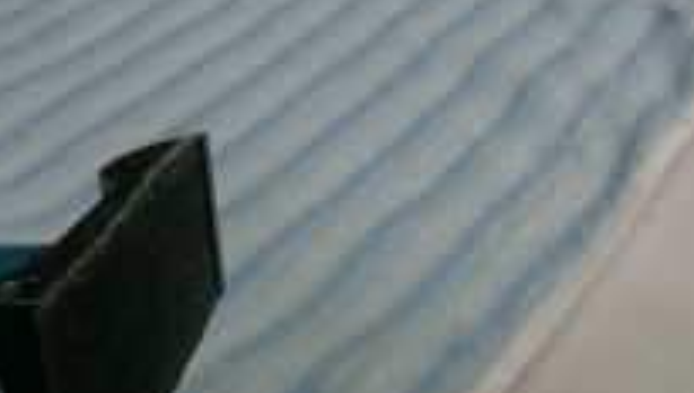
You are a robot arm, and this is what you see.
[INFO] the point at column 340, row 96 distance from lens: 22.9 centimetres.
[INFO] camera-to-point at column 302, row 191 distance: 20.5 centimetres.
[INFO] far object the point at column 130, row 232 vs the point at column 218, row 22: The point at column 218, row 22.
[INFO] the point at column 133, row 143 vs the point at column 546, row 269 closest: The point at column 546, row 269.
